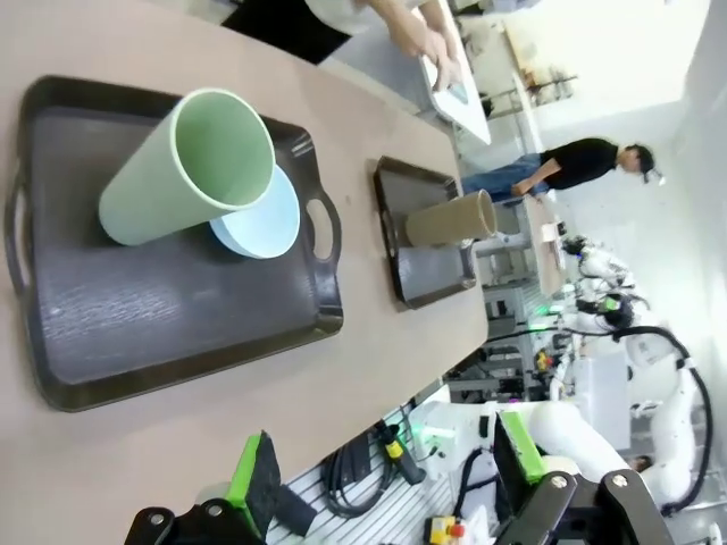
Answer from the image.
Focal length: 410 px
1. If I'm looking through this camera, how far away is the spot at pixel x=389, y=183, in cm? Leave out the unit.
76.4
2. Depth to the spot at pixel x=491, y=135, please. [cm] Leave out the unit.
391.0
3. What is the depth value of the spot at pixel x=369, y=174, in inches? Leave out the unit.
28.3
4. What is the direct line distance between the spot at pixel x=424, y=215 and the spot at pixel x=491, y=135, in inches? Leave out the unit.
143.1
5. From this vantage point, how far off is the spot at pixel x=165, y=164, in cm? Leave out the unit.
22.1
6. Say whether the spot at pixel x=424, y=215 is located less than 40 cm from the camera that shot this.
no
